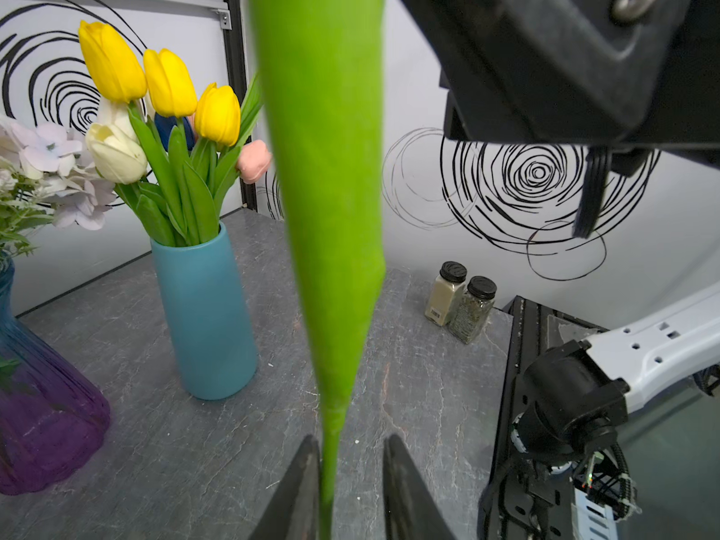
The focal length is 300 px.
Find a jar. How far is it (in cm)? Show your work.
Location: (447, 293)
Opposite edges: (433, 322), (460, 263)
Span in the image = √((460 - 433)² + (322 - 263)²) = 65 px
True span ≈ 11.0 cm
Distance from the camera = focal length × true span / span in the image = 300 × 11.0 / 65 = 50.8 cm
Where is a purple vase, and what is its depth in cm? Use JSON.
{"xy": [21, 415], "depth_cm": 27.5}
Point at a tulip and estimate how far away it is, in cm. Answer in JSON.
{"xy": [171, 87], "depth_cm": 23.2}
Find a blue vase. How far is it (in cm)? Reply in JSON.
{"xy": [198, 272], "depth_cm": 30.3}
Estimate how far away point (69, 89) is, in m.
0.480
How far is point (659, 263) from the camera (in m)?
0.500
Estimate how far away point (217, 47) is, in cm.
65.8
